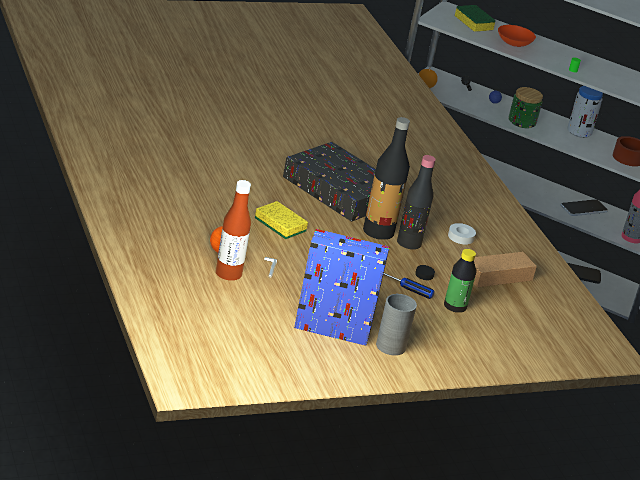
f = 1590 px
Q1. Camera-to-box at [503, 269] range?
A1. 3.66 m

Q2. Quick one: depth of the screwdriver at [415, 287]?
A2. 3.57 m

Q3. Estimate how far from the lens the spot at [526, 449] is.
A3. 4.19 m

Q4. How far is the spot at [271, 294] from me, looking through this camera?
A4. 3.48 m

